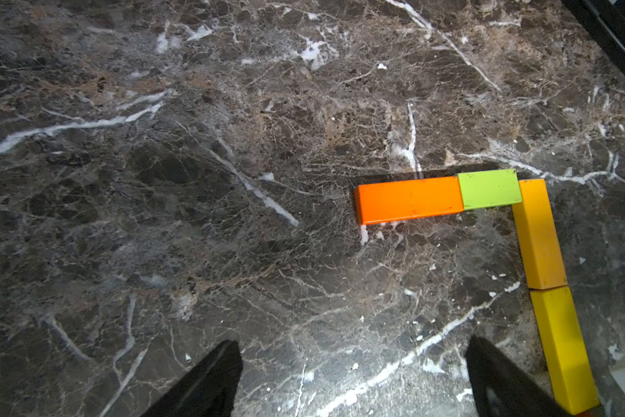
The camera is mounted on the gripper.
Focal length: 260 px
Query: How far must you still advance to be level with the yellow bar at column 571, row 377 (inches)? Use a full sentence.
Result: In the pointing direction, the distance still to close between the jaws and the yellow bar at column 571, row 377 is 2.6 in.
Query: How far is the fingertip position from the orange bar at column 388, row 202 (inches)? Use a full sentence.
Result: The orange bar at column 388, row 202 sits 4.8 in from the gripper's fingertips.
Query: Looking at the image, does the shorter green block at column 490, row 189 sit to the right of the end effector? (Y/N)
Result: Y
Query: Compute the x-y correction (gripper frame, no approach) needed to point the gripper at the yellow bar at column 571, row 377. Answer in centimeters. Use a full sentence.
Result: Aligning the claw with the yellow bar at column 571, row 377 in the end effector's frame takes 18.2 cm right and 12.6 cm down.
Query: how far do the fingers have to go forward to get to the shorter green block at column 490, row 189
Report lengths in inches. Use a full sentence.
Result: In the gripper's forward direction, the gap from the tips to the shorter green block at column 490, row 189 measures 5.6 in.
